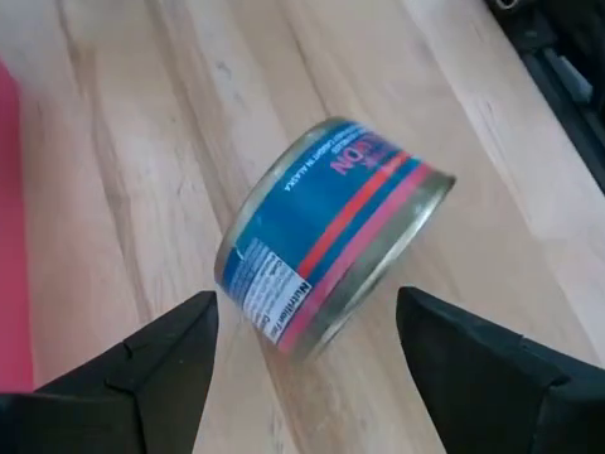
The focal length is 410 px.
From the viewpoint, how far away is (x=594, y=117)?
21.8 centimetres

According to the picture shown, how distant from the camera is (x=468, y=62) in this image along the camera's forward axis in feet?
0.740

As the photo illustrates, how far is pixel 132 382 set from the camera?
0.190ft

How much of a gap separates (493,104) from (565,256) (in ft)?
0.272

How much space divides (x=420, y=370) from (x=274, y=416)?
9.0 cm

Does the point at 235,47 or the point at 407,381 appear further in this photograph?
the point at 235,47

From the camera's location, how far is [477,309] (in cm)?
18.4

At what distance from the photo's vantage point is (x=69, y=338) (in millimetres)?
167

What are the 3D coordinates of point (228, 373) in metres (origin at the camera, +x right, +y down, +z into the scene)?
(-0.031, 0.061, 0.168)

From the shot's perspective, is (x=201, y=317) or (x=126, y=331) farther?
(x=126, y=331)

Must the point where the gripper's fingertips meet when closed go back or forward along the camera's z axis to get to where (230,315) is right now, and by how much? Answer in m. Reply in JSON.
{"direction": "forward", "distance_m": 0.065}

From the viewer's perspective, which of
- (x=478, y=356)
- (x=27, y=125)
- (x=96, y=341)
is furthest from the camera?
(x=27, y=125)

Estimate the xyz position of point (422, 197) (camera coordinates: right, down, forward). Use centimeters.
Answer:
(3.2, -0.8, 11.2)

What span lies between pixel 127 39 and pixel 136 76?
0.025m

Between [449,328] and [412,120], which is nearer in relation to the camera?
[449,328]

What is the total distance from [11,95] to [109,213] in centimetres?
8.2

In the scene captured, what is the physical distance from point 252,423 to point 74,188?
0.445 feet

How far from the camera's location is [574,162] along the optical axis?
0.689 ft

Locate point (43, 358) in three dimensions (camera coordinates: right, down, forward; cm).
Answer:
(-11.1, 5.7, 16.4)

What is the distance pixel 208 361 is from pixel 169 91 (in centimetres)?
16.1

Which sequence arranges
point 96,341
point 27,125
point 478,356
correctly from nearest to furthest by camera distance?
point 478,356
point 96,341
point 27,125

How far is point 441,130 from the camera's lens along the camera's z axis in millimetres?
211

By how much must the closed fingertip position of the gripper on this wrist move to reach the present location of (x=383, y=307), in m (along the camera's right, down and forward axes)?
(0.034, 0.015, 0.071)

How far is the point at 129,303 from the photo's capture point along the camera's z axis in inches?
6.83

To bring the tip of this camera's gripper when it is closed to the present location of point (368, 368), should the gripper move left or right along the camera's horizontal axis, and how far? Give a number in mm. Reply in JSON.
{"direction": "right", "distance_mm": 27}

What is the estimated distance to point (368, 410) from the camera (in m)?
0.167

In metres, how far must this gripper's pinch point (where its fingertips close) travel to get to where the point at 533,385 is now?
0.058
